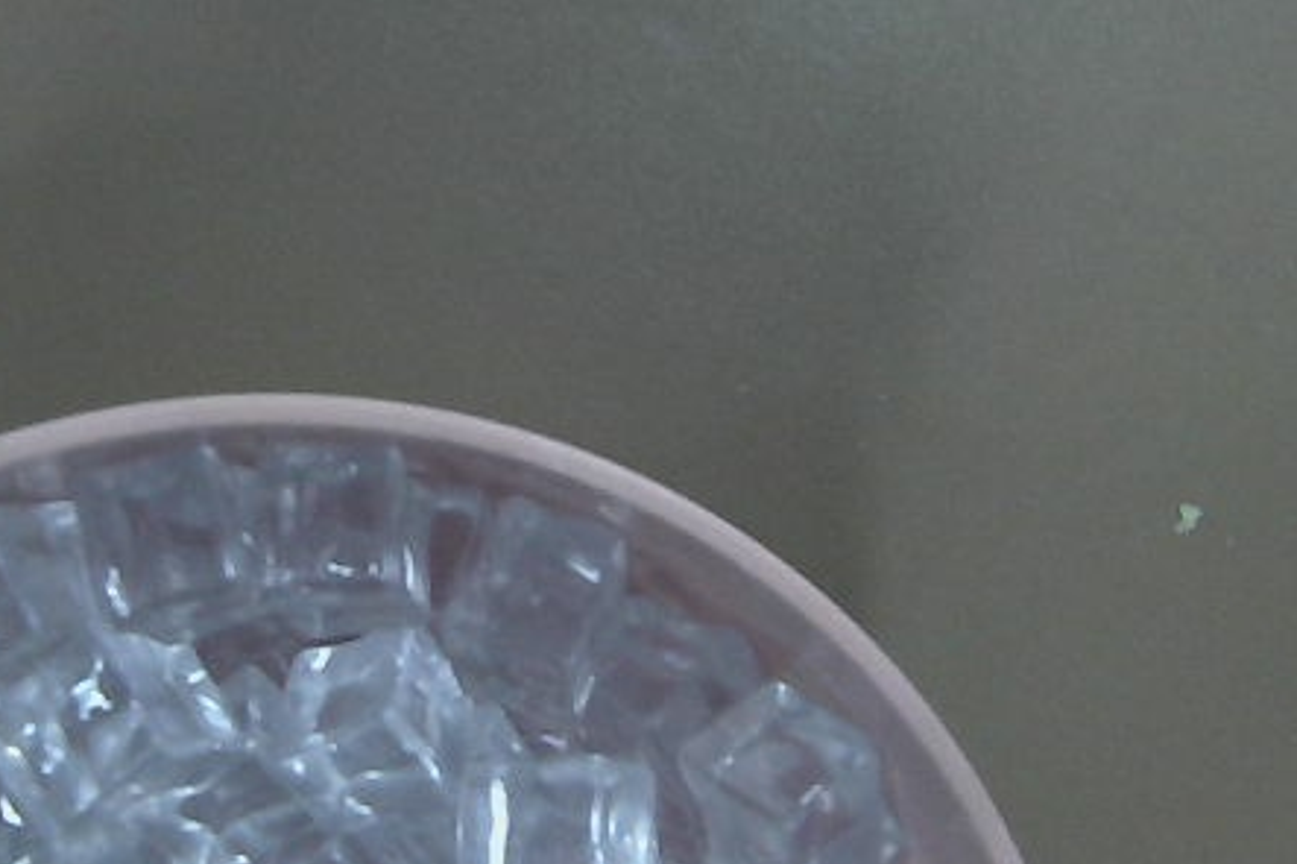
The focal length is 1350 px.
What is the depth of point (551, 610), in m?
0.190
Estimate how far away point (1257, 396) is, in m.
0.271
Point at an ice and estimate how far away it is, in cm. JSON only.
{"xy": [560, 847], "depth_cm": 19.5}
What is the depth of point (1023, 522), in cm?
26.8
